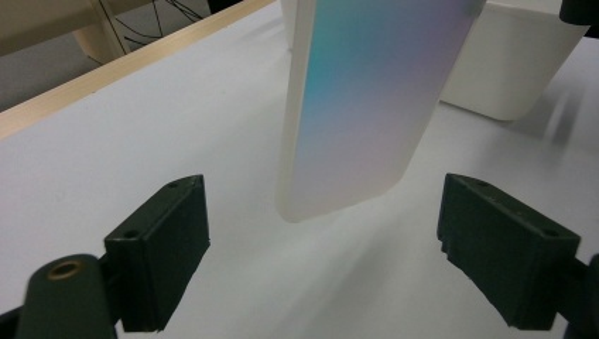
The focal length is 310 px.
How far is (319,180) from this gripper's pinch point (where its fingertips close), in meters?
0.03

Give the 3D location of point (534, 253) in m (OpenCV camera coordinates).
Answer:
(0.050, 0.018, 0.064)

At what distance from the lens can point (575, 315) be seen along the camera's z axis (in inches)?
2.40

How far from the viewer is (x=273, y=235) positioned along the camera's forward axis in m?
0.21

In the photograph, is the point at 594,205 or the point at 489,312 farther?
the point at 594,205

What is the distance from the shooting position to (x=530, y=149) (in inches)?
9.85

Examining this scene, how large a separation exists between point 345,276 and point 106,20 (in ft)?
5.52

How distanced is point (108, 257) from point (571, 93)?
39.8cm

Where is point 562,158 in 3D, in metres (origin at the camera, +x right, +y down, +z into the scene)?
(0.211, -0.008, 0.242)

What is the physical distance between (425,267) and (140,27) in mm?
2186

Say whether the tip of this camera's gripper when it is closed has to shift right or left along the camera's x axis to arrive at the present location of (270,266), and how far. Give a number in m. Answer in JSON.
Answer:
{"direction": "left", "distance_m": 0.028}

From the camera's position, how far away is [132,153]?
0.882 ft

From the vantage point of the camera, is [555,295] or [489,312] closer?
[555,295]

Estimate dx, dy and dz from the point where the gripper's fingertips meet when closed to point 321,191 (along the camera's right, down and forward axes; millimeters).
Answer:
(1, 4, 37)

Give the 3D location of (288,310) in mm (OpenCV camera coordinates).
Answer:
(-5, 81, 174)

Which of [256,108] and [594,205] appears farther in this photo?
[256,108]

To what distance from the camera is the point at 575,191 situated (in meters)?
0.22

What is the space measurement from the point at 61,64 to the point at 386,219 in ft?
7.37

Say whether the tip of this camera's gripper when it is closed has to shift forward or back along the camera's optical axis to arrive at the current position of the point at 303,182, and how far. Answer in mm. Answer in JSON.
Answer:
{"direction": "forward", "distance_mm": 24}

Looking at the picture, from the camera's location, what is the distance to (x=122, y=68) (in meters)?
0.41

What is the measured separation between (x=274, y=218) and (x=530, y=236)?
167 mm

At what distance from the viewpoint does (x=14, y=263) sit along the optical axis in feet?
0.66

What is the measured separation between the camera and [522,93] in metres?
0.24

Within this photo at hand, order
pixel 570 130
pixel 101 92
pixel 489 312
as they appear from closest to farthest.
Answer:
pixel 489 312 → pixel 570 130 → pixel 101 92

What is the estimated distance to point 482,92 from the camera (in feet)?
0.85

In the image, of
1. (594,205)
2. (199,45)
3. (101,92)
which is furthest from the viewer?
(199,45)

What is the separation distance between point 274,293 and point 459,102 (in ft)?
0.76
